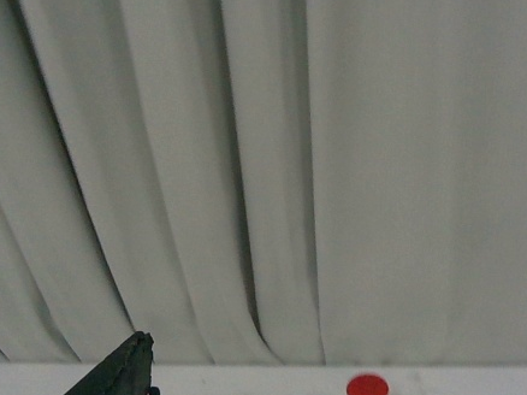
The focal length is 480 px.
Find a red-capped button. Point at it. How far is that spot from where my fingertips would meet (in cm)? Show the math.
Where the fingertips would meet: at (327, 333), depth ≈ 10.0 cm
Red-capped button: at (367, 389), depth ≈ 43.1 cm
Forward = object depth - fingertip depth = 43.1 - 10.0 = 33.1 cm
Right of the fingertips ≈ 6.3 cm
Down from the fingertips ≈ 12.5 cm
Straight-line distance = sqrt(forward^2 + right^2 + down^2) = sqrt(33.1^2 + 6.3^2 + 12.5^2) = 35.9 cm
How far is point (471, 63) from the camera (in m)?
0.38
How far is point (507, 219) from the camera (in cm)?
43.2
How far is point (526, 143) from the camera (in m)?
0.40
